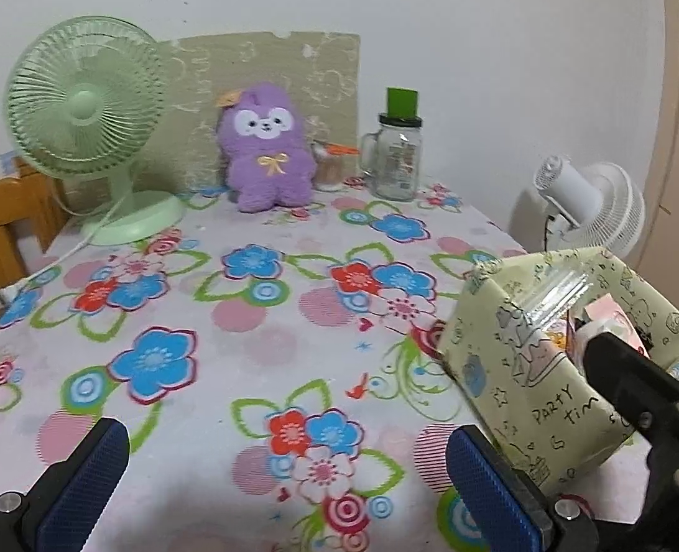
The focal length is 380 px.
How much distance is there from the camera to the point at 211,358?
0.307m

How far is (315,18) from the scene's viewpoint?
560 millimetres

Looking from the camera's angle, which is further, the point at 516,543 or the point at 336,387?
the point at 336,387

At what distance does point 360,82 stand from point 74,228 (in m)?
0.563

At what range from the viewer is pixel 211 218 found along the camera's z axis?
54.5 centimetres

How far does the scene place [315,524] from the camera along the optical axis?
194 mm

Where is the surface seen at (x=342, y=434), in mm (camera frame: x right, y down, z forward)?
(4, 111, 254)

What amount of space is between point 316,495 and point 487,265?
0.644 feet

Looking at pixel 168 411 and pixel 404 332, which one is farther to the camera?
pixel 404 332

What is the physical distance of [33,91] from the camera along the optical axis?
0.301 m

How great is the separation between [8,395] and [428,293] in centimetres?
43.6

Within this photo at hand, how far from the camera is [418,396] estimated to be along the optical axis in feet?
0.945

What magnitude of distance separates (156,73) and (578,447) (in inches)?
20.78

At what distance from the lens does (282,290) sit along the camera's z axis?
39.6cm

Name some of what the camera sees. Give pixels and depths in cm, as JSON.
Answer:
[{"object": "floral tablecloth", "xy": [218, 350], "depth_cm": 31.6}]

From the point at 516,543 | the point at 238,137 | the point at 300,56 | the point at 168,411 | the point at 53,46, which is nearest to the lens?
the point at 516,543

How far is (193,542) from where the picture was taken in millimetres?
174

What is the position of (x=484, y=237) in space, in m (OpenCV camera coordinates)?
(0.215, -0.059, 0.539)
